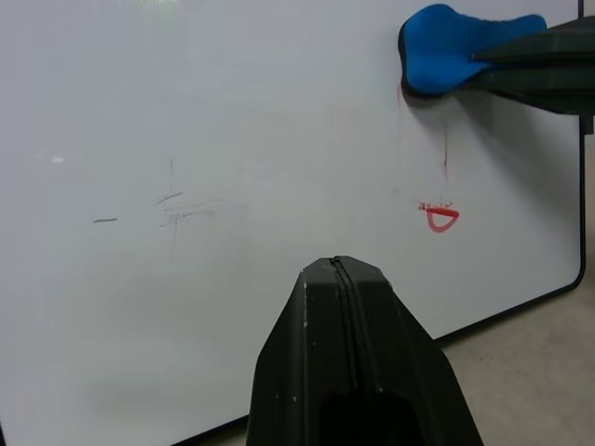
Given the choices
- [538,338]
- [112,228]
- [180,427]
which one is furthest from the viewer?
[538,338]

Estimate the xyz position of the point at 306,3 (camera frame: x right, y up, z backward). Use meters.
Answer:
(0.003, 0.075, -0.145)

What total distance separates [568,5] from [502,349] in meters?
0.17

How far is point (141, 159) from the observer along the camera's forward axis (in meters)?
0.13

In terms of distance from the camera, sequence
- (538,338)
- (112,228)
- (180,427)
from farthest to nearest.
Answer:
1. (538,338)
2. (180,427)
3. (112,228)

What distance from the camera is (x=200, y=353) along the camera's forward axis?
147mm

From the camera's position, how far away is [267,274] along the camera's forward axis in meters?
0.15

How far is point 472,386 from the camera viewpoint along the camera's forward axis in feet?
0.59

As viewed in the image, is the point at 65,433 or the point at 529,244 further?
the point at 529,244

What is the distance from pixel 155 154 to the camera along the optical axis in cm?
13.1

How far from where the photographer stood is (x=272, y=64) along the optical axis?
0.14m

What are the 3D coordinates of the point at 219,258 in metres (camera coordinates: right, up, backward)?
(-0.027, -0.012, -0.145)

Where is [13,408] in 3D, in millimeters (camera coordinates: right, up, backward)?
(-87, -57, -124)

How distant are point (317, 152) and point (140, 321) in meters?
0.09

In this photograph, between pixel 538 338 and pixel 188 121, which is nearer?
pixel 188 121

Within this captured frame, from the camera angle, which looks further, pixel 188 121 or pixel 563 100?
pixel 563 100

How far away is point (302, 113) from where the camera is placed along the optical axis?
15.0 cm

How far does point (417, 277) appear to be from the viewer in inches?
7.42

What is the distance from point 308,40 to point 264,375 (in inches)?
4.71

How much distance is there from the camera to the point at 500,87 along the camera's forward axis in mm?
170

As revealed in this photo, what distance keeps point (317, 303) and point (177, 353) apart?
0.298ft

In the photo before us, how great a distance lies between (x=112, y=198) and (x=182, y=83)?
1.63 inches

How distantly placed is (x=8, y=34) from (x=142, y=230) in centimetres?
6.3
